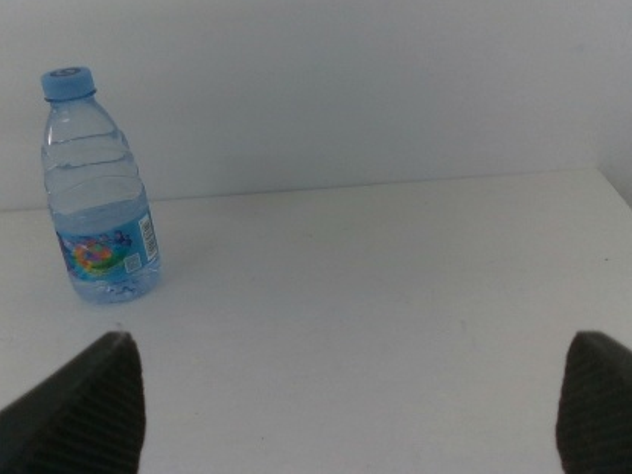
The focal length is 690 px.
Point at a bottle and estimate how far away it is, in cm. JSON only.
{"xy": [93, 183], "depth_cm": 47.3}
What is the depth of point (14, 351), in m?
0.462
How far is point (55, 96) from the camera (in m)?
0.458
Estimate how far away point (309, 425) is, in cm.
37.2
